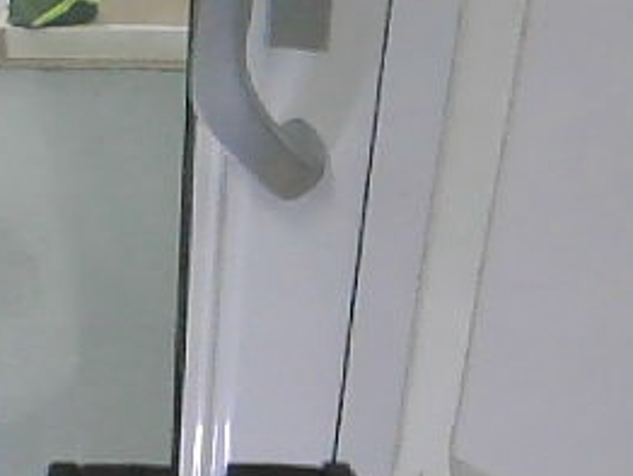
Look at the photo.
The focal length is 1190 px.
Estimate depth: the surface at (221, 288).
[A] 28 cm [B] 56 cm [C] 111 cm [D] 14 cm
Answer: B
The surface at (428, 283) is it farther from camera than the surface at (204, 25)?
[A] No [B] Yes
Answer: B
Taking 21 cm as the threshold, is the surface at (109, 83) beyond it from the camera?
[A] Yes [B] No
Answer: A
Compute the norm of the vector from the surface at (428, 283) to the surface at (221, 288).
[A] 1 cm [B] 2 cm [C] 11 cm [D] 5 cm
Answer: C
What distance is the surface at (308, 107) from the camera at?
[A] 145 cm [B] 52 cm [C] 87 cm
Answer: B
